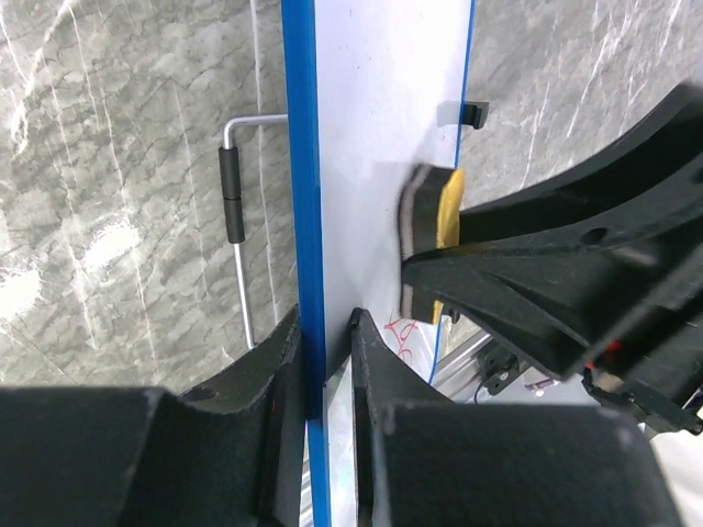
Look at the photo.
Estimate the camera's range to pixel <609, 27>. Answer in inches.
Estimated at 13.5 inches.
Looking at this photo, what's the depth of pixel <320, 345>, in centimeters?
It's roughly 12.4 centimeters from the lens.
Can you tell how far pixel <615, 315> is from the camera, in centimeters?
The camera is 15.1 centimeters from pixel <615, 315>.
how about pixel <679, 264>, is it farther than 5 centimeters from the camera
yes
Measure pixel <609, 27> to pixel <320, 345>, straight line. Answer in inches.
I get 14.8 inches.
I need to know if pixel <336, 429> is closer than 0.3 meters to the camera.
yes
